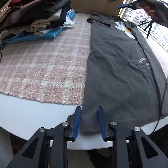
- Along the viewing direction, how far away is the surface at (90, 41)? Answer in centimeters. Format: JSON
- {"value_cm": 21.1}
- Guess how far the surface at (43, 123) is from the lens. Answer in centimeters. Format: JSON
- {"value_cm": 11.0}
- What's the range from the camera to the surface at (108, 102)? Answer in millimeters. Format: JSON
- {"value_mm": 133}
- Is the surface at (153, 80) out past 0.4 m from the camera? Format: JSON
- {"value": false}
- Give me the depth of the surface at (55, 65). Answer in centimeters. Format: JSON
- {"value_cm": 16.3}
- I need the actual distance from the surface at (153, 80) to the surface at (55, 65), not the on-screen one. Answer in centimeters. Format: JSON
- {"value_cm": 28.0}
